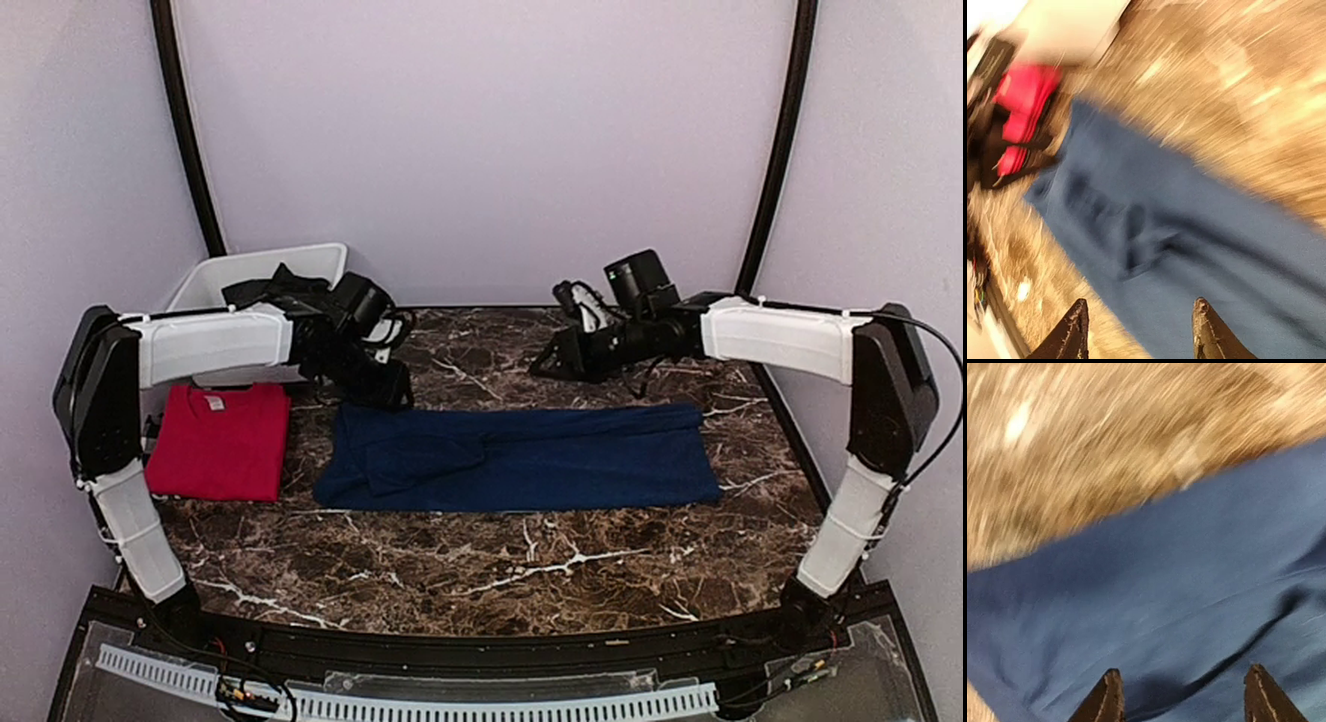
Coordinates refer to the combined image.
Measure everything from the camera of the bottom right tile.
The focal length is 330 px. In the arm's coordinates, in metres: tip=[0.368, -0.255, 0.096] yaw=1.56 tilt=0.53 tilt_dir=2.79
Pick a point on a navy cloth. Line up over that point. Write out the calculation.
Navy cloth: at (1264, 564)
Spot straight below the gripper: (1157, 620)
Offset right in the image ≈ 0.063 m
Offset up in the image ≈ 0.027 m
Image right, in the arm's axes = (cos(yaw), sin(yaw)) = (cos(1.56), sin(1.56)) = (0.011, 1.000)
Image up, in the arm's axes = (-sin(yaw), cos(yaw)) = (-1.000, 0.011)
Move = offset right × image right + offset up × image up = 0.063 × (0.011, 1.000) + 0.027 × (-1.000, 0.011) = (-0.026, 0.063) m
Target = tip + move = (0.368, -0.255) + (-0.026, 0.063) = (0.342, -0.192) m
Length of the move = √((-0.026)² + 0.063²) = 0.068 m
Lined up already (within 0.02 m)? 0.068 ≥ 0.02, so no
